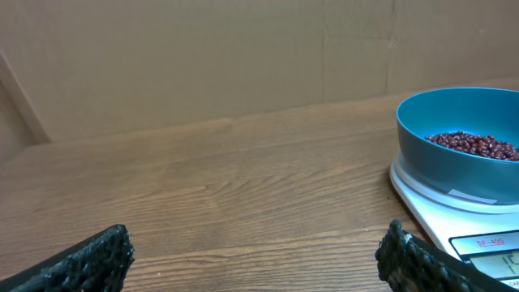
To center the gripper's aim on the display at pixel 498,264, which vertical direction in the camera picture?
Down
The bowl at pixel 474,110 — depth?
13.1 inches
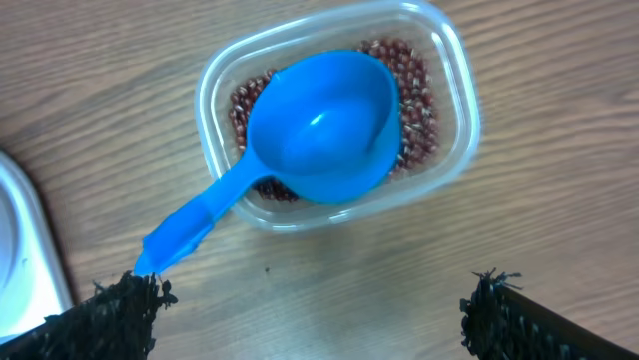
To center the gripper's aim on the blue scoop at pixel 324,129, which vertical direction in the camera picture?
Up
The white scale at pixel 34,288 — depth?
9.0 inches
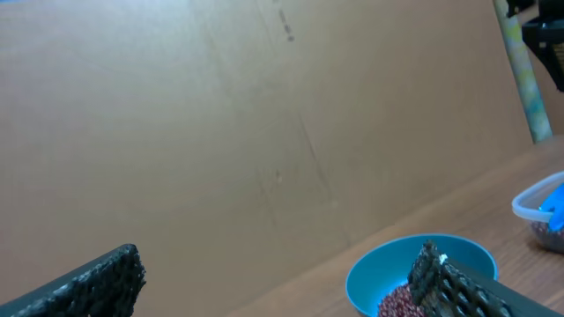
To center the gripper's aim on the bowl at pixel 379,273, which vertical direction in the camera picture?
Down
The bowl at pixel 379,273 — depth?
16.2 inches
